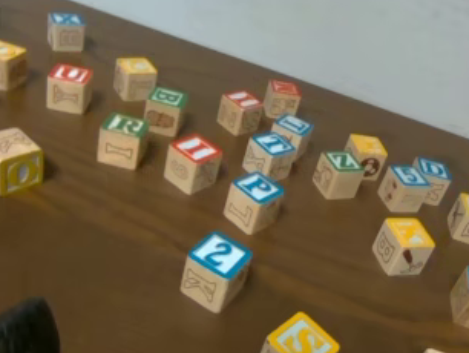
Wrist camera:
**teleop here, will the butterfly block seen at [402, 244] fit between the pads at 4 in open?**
Yes

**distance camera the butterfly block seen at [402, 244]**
It's 13.9 in away.

